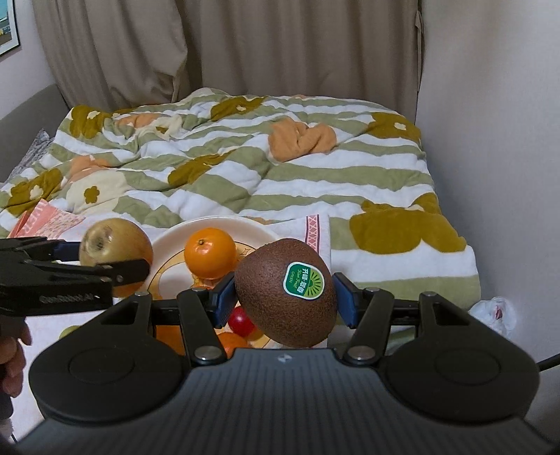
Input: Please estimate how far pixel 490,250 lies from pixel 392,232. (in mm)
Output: 400
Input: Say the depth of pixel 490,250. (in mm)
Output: 553
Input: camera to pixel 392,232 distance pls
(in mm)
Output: 439
